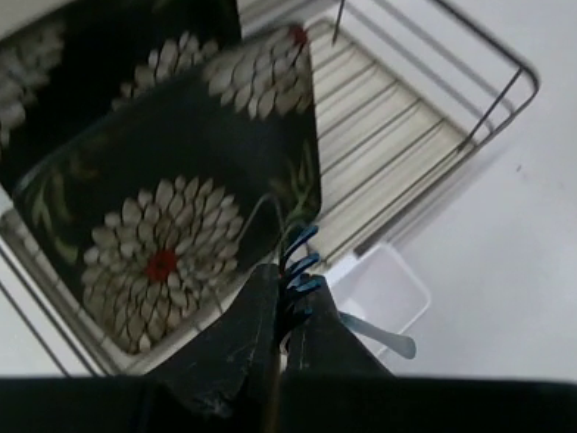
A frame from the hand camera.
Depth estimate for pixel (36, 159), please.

About 15.0in

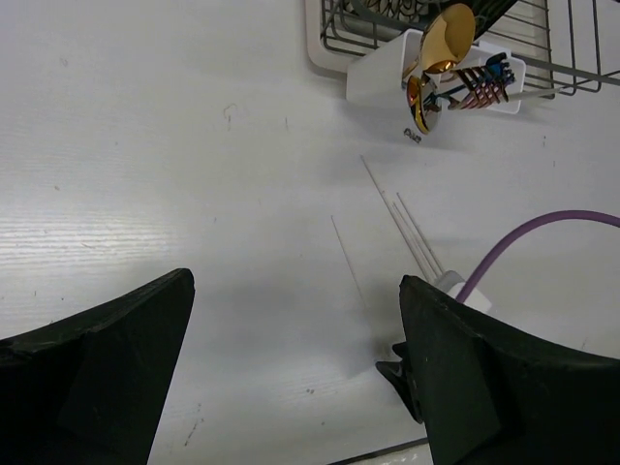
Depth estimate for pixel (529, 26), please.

About 21.8in

